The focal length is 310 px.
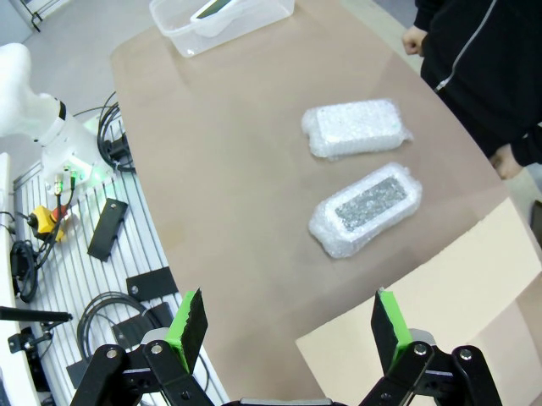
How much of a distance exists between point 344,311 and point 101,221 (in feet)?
1.91

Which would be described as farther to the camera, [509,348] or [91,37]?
[91,37]

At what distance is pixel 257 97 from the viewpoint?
56.8cm

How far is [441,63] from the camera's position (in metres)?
0.55

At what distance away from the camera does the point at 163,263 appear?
0.63m

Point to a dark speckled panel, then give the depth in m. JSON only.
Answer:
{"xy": [368, 207], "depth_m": 0.421}

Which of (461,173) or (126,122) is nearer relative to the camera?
(461,173)

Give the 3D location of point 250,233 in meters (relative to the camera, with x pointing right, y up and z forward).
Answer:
(-0.033, -0.037, 0.483)

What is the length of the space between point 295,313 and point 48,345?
2.163 ft

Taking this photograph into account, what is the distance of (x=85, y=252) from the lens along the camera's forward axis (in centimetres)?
66.2

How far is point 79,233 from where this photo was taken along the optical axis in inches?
26.85

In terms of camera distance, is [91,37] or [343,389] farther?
[91,37]

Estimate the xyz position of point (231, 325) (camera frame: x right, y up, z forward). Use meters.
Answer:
(-0.060, -0.174, 0.438)

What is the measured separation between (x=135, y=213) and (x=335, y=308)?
504 mm

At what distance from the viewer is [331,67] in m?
0.58

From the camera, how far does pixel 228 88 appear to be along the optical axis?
58.5 cm

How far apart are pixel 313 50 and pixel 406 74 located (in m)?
0.21

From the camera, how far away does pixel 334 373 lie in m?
0.29
